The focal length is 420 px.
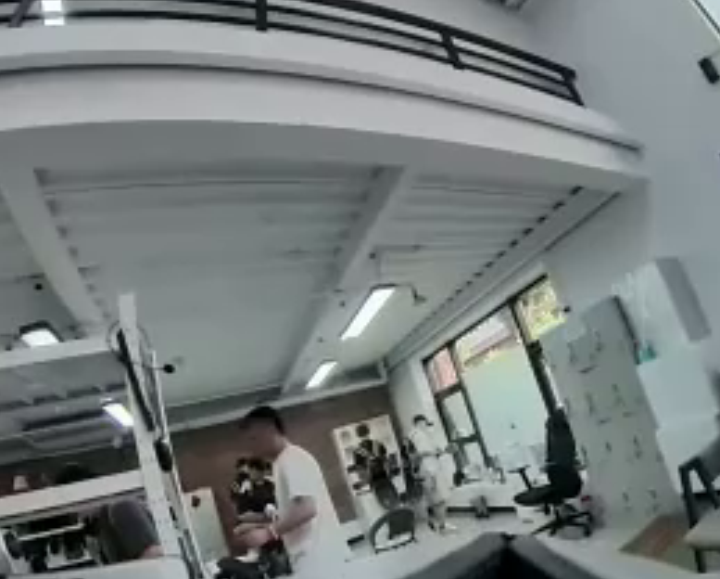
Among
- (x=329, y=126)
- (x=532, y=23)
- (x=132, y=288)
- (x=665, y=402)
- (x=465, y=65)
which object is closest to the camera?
(x=329, y=126)

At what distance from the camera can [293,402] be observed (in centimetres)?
525.4

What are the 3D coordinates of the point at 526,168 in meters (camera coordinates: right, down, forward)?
(0.995, -0.783, 2.457)

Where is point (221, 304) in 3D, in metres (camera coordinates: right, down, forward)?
(-1.252, 0.125, 3.971)

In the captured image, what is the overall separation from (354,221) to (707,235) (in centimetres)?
260.9

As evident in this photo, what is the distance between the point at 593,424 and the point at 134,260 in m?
3.64

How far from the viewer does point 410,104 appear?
6.973 feet

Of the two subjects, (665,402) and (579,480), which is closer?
(665,402)

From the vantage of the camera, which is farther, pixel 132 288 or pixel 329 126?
pixel 132 288

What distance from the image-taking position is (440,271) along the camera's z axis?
4.44 meters

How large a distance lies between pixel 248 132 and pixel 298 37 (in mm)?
552

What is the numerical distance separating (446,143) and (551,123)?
93.6cm

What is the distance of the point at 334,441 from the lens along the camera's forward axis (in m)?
5.15

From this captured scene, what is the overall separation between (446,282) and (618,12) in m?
3.25

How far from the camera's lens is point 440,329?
5341 millimetres

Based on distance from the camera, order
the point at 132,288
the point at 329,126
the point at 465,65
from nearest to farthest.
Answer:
the point at 329,126 → the point at 465,65 → the point at 132,288

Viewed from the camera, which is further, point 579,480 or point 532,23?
point 532,23

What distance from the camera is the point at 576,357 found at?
3060 millimetres

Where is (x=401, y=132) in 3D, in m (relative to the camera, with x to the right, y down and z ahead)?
(0.173, -0.760, 2.026)

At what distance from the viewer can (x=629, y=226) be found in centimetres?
295.5

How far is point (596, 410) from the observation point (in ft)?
9.43

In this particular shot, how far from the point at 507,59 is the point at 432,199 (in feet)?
4.58

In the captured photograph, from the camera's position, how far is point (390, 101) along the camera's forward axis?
2.09m
